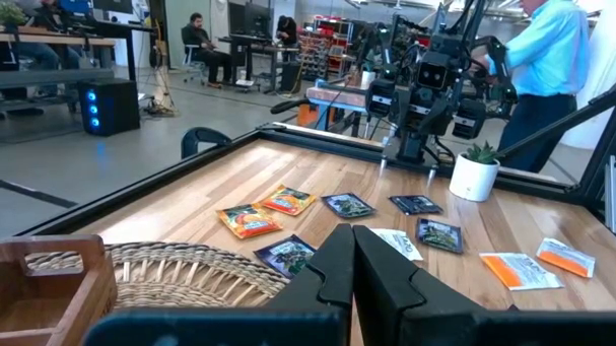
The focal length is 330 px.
<question>Which way should the end effector shift to line up with the brown wooden divided box at x=55, y=299, left or right?</question>
<answer>Left.</answer>
<question>Which way should the end effector shift to line up with the white Tazo sachet at x=396, y=236, left or right?</question>
<answer>Right.</answer>
<question>How far forward, along the gripper's axis, is the brown wooden divided box at x=55, y=299 from the tips of the jaws?</question>
<answer>Roughly 12.9 centimeters.</answer>
